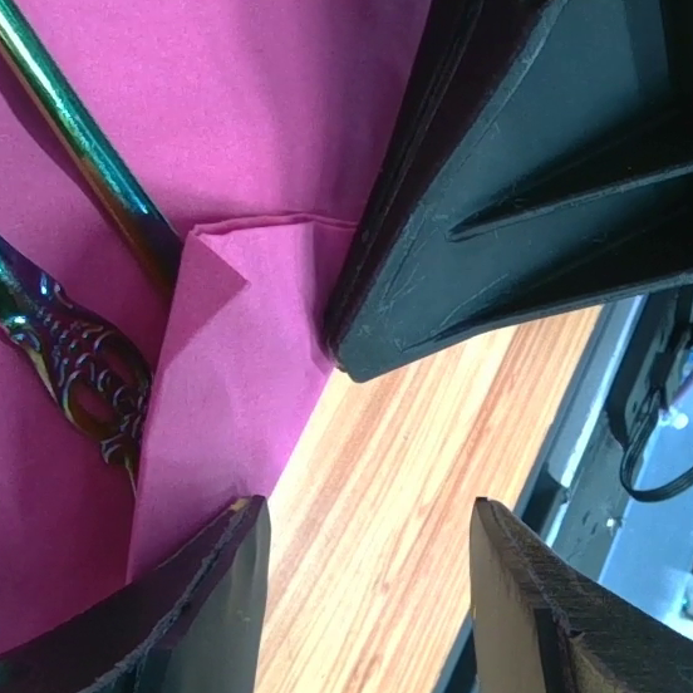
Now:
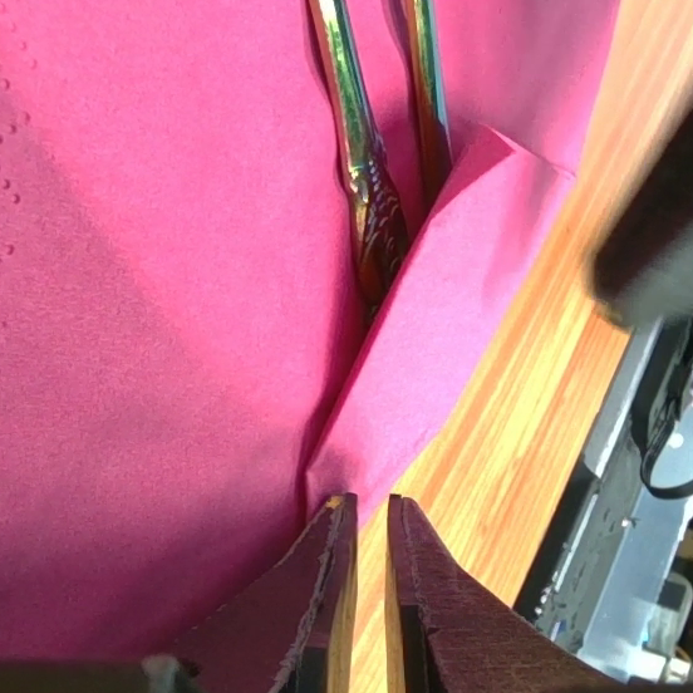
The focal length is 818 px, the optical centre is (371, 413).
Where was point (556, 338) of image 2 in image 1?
[460, 371]
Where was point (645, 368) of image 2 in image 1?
[621, 360]
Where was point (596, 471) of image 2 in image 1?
[563, 479]
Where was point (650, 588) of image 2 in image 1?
[681, 558]
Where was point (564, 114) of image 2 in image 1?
hidden
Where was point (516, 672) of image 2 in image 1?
on the gripper
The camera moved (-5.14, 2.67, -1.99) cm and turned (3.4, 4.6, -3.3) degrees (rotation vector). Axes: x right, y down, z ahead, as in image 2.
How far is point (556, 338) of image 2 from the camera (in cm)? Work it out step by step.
Match in image 1: (460, 371)
Lens distortion: small
Corrected for the turn = (460, 371) rotated by (-3.4, -4.6, 3.3) degrees = (395, 423)
Disparity in x = 395 - 556 = -161 px
Pixels from centre = 395 - 371 = 24 px
Depth = (focal length × move right - pixels from centre × move ahead) / disparity = (818 × (-5.14) - 24 × (-1.99)) / (-161) = (-4204.52 - (-47.76)) / (-161) = -4156.76 / (-161) = 25.8 cm
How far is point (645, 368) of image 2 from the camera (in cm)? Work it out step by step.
Match in image 1: (621, 360)
Lens distortion: small
Corrected for the turn = (621, 360) rotated by (-3.4, -4.6, 3.3) degrees = (552, 421)
Disparity in x = 552 - 645 = -93 px
Pixels from centre = 552 - 371 = 181 px
Depth = (focal length × move right - pixels from centre × move ahead) / disparity = (818 × (-5.14) - 181 × (-1.99)) / (-93) = (-4204.52 - (-360.19)) / (-93) = -3844.33 / (-93) = 41.3 cm
